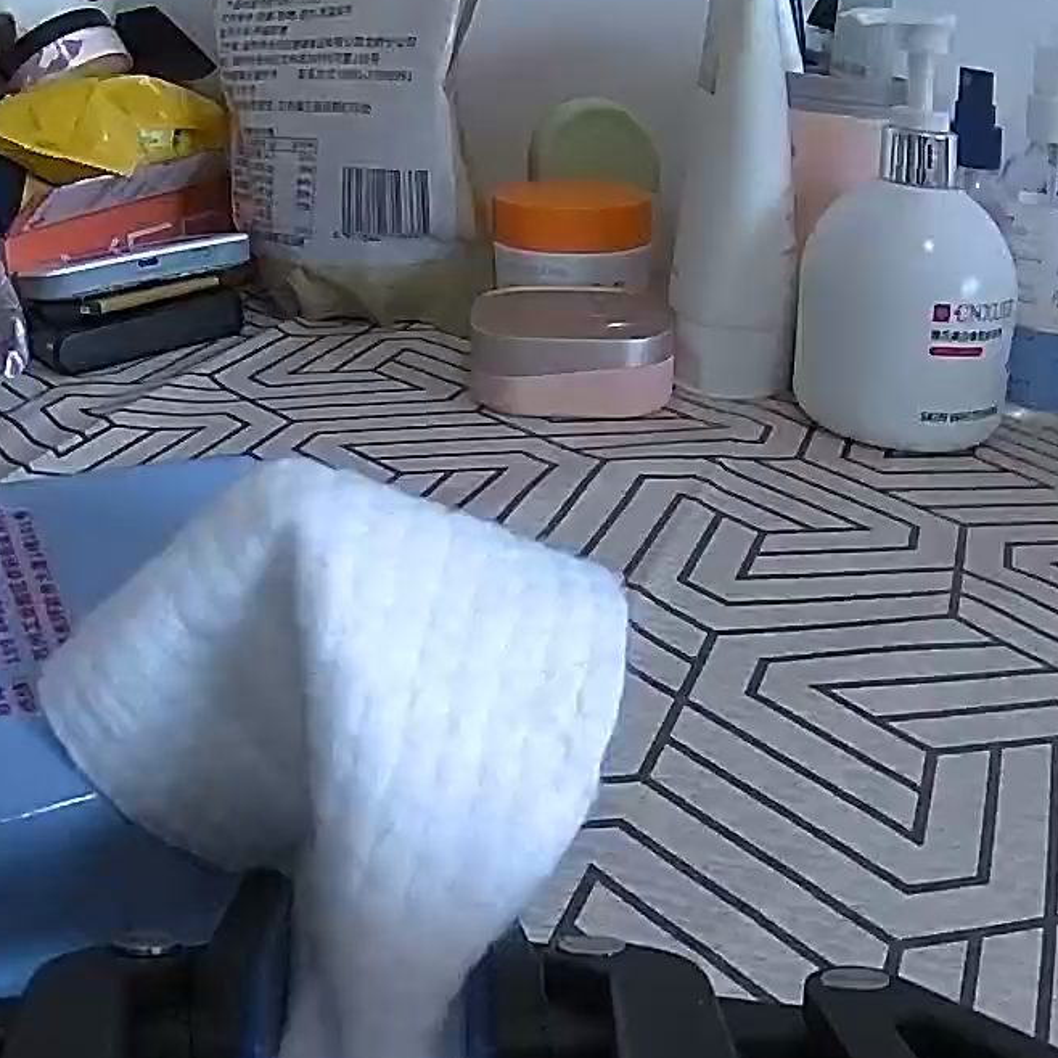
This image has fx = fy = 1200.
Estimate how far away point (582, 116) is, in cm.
48.7
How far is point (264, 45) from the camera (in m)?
0.474
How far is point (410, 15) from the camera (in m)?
0.422
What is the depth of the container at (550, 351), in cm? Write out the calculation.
Physical span ≈ 6.9 cm
Edges: (472, 349), (674, 356)
Apparent span = √((674 - 472)² + (356 - 349)²) = 202 px
Depth = focal length · physical span / apparent span = 1200 · 6.9 / 202 = 41.0 cm
